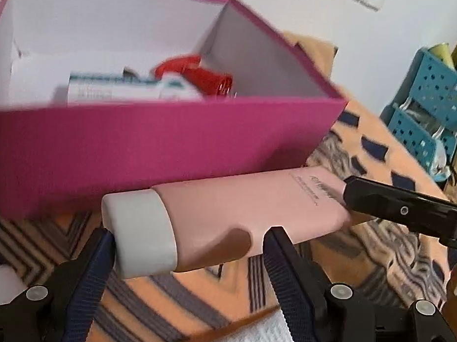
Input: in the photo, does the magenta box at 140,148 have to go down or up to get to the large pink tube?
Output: Down.
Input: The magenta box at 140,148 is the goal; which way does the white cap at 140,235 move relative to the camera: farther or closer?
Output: Farther.
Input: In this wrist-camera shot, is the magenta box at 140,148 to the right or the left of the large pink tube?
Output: Left.
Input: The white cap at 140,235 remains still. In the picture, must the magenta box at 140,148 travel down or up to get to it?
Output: Down.
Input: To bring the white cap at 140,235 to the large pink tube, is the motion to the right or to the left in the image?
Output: Right.
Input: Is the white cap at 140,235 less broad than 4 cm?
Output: Yes.
